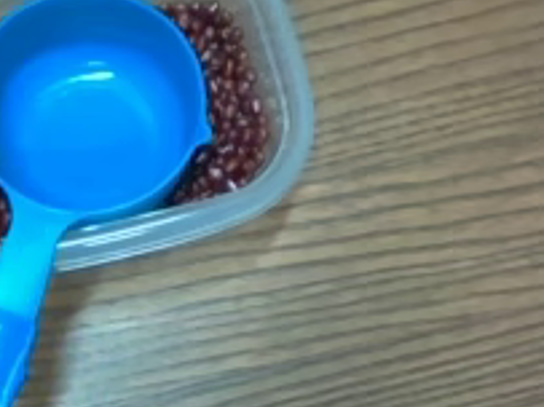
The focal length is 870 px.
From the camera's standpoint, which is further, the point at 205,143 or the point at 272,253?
the point at 272,253

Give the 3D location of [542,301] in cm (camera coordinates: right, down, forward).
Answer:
(11.1, 4.1, 39.6)

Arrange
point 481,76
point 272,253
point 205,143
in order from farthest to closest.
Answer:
point 481,76 > point 272,253 > point 205,143

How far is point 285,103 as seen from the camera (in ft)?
1.058

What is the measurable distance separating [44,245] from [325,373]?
0.142 meters

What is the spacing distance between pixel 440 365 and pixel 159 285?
121 mm

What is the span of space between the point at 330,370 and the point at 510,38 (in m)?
0.174

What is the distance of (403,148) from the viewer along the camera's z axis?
401 millimetres

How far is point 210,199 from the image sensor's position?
30.6 cm

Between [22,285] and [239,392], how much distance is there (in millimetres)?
119

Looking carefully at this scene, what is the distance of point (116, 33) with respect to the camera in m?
0.338

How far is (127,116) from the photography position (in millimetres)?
357

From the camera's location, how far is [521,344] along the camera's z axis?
39.0 cm

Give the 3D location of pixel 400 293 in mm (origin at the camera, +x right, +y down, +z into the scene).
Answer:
(52, 38, 386)

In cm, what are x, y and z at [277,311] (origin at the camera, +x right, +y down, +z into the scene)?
(0.1, 4.6, 37.5)

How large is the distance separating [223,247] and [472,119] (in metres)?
0.127

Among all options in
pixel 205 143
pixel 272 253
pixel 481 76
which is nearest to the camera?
pixel 205 143

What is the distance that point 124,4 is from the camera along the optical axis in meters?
0.318

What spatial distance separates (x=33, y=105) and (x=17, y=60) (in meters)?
0.024

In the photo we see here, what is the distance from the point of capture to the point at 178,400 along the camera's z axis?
360mm

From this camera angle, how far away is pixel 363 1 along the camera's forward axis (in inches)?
16.33
